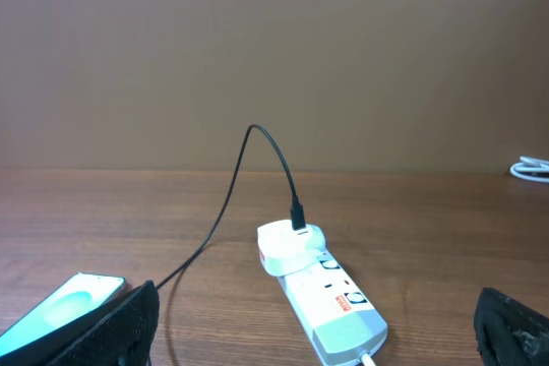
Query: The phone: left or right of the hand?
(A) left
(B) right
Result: (A) left
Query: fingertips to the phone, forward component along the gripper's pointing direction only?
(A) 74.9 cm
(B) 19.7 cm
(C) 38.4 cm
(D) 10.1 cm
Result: (B) 19.7 cm
